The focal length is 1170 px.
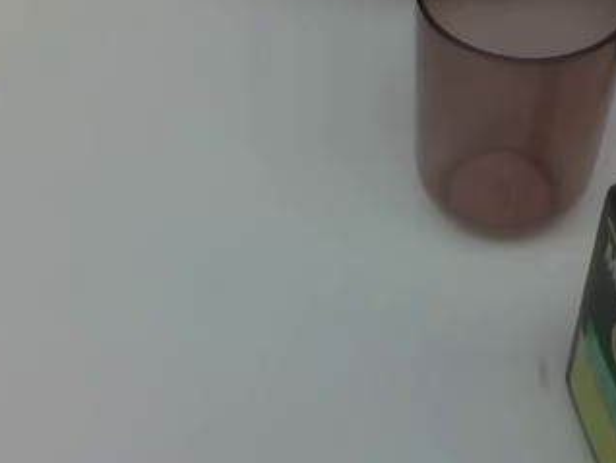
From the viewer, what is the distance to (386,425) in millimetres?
372

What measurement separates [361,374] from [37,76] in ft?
0.590

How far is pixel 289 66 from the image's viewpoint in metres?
0.465

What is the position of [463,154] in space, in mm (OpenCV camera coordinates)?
(50, -25, 377)

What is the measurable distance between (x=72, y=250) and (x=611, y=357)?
0.632 feet

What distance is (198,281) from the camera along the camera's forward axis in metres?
0.405

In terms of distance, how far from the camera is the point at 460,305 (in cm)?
39.9

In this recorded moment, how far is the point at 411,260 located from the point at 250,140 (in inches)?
3.14

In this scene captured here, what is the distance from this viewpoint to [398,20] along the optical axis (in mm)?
481

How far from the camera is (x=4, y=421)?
0.373 m

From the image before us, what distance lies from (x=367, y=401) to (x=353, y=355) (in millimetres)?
18

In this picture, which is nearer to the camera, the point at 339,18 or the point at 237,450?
the point at 237,450

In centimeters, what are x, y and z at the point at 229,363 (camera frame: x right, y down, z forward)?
(-2.6, 4.3, 38.6)

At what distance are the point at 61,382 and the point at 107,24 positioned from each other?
0.537 feet

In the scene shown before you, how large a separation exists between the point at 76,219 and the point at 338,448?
128 mm

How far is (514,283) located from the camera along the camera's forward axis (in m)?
0.404

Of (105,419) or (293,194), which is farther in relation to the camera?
(293,194)

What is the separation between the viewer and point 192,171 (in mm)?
433

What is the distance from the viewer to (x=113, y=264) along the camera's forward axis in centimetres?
40.9

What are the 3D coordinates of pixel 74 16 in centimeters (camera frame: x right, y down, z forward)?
(-9.4, -8.7, 47.9)

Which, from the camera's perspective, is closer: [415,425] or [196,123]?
[415,425]
